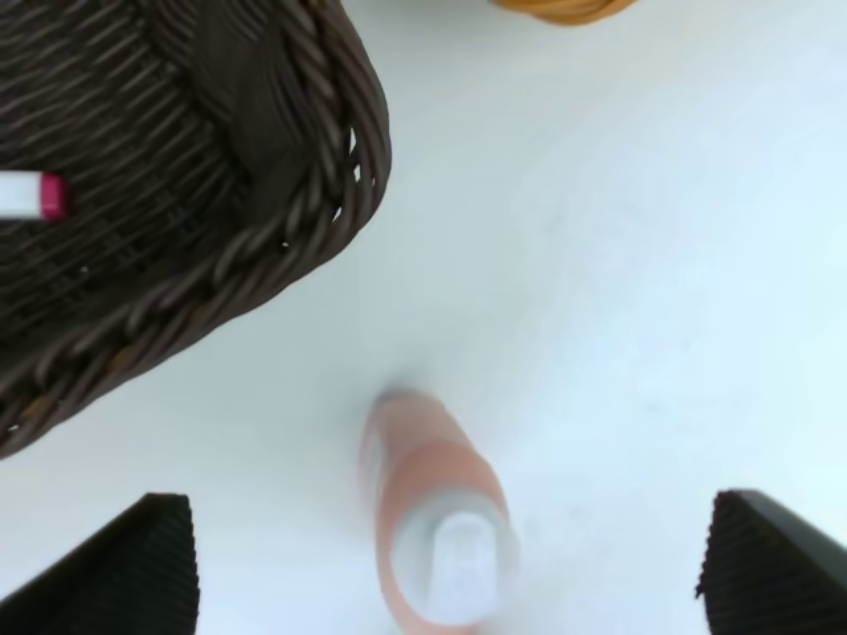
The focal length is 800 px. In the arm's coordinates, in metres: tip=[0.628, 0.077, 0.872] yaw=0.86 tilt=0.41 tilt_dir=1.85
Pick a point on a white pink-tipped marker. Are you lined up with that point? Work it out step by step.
White pink-tipped marker: at (33, 195)
Spot straight below the gripper: (336, 384)
Error right in the picture ~ -0.088 m
Error up in the picture ~ 0.061 m
Picture right, in the arm's axes = (cos(yaw), sin(yaw)) = (cos(0.86), sin(0.86)) = (0.652, 0.758)
Picture up, in the arm's axes = (-sin(yaw), cos(yaw)) = (-0.758, 0.652)
Move = error right * picture right + error up * picture up = -0.088 * (0.652, 0.758) + 0.061 * (-0.758, 0.652) = (-0.104, -0.027) m
Target = tip + move = (0.628, 0.077) + (-0.104, -0.027) = (0.524, 0.050) m
Length of the move = sqrt((-0.104)**2 + (-0.027)**2) = 0.107 m
Lined up (within 0.02 m)? 0.107 >= 0.02, so no
